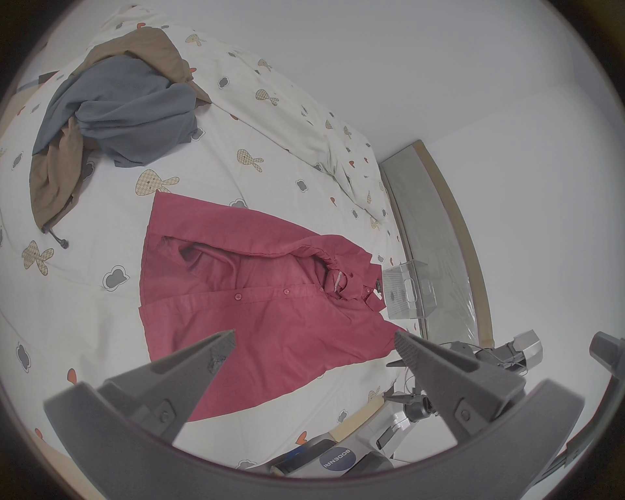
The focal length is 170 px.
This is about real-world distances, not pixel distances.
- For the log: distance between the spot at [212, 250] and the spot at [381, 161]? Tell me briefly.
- Approximately 1.50 m.
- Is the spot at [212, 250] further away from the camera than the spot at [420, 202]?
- no
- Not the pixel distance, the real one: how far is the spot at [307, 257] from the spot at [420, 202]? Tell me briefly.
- My estimate is 1.01 m.
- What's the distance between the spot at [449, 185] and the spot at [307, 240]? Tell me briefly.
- 1.22 m or so.
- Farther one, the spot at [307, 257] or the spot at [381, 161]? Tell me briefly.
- The spot at [381, 161], by depth.
